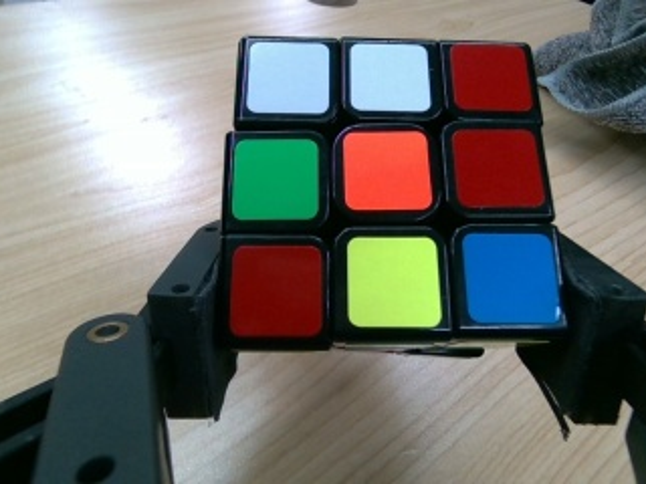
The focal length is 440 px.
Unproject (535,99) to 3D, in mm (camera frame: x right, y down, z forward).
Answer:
(42, -28, 86)

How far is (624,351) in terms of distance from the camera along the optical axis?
2.82 inches

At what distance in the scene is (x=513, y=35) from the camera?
1.232 ft

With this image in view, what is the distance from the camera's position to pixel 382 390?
145mm

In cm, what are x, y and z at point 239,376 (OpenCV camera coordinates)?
(-2.8, 4.4, 14.5)

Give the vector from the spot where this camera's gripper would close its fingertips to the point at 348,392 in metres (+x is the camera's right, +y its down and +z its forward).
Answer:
(-0.003, 0.042, 0.030)

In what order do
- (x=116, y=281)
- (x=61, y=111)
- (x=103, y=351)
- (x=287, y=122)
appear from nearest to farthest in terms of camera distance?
1. (x=103, y=351)
2. (x=287, y=122)
3. (x=116, y=281)
4. (x=61, y=111)

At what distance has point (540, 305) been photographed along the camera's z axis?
7.7cm

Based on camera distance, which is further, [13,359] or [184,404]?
[13,359]

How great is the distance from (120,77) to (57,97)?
3.9 centimetres

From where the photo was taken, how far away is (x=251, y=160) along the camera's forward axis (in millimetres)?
85

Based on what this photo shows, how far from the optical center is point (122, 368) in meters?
0.06

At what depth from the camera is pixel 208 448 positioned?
0.13 meters

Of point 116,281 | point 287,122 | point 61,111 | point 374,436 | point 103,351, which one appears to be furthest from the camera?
point 61,111

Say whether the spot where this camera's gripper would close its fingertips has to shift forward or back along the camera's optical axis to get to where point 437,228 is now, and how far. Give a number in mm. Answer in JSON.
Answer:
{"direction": "back", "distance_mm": 29}

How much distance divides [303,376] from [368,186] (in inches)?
3.39

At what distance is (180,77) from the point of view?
0.28 metres

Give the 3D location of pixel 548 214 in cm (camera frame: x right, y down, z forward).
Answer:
(4.2, -0.5, 8.0)

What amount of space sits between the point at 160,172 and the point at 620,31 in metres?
0.28

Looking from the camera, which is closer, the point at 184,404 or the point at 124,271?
the point at 184,404

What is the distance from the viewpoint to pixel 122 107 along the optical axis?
24.8cm

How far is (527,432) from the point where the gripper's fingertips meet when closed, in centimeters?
8.1

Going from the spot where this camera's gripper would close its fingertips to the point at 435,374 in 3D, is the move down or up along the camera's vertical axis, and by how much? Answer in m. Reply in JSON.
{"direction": "down", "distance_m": 0.038}

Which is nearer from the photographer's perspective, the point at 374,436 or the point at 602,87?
the point at 374,436

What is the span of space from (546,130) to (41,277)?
278mm

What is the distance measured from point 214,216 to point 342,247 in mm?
127

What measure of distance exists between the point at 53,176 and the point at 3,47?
0.15m
